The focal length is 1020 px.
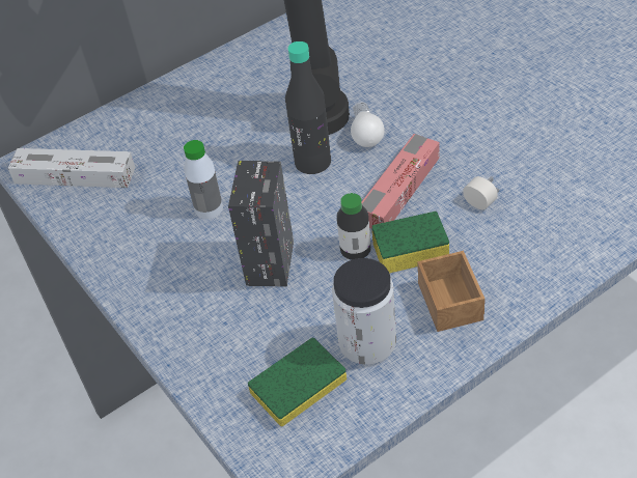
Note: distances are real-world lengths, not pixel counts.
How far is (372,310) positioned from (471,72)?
646 mm

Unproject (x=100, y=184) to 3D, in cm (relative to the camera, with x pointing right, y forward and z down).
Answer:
(-35.3, 165.2, -8.9)

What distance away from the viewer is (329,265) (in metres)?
1.50

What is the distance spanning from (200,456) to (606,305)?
1006mm

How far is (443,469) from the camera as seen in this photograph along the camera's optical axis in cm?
215.2

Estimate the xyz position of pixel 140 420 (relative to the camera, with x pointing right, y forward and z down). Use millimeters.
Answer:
(-401, 2303, 409)

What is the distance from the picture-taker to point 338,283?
129.8cm

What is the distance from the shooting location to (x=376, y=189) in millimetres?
1549

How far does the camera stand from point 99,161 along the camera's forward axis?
1.65 meters

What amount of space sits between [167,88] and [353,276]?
675 millimetres

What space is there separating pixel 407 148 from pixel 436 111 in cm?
14.2

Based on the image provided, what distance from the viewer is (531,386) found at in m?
2.27

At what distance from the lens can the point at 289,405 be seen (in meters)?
1.32

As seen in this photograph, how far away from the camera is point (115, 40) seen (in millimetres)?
1736
